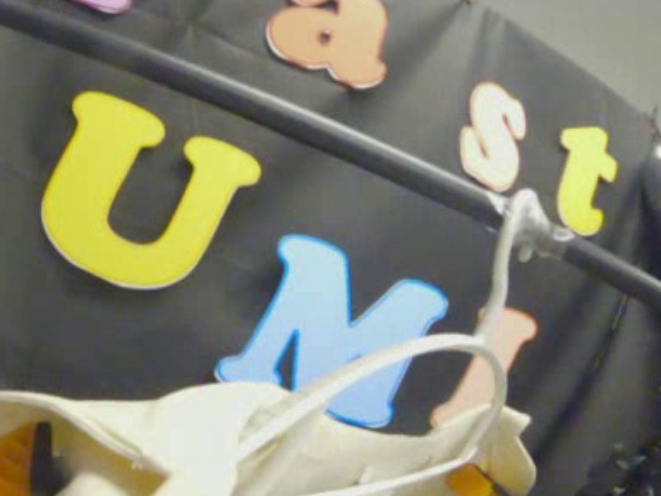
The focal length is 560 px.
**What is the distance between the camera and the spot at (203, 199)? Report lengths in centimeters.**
Approximately 90.7 cm.

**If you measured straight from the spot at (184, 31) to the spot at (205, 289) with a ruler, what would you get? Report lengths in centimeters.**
Roughly 54.7 cm.

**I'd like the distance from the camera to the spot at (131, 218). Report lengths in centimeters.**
87.8 cm from the camera.

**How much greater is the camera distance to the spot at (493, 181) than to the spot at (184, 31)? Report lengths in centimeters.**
Around 18.3 cm deeper.

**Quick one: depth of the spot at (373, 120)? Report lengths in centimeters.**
Estimated at 104.6 cm.

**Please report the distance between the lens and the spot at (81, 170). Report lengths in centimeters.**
Its depth is about 84.1 cm.

